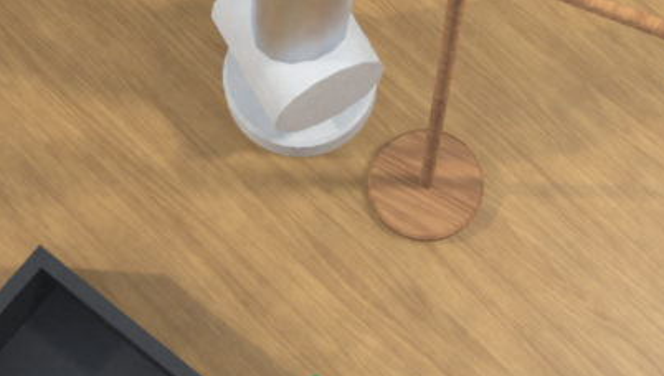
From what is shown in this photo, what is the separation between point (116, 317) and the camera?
1.272 meters

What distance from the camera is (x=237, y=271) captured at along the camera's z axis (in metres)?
1.360

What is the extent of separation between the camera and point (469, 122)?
4.585 ft

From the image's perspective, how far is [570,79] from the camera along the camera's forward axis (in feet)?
4.621

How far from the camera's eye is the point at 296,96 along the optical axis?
4.105ft

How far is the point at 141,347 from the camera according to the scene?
1265mm
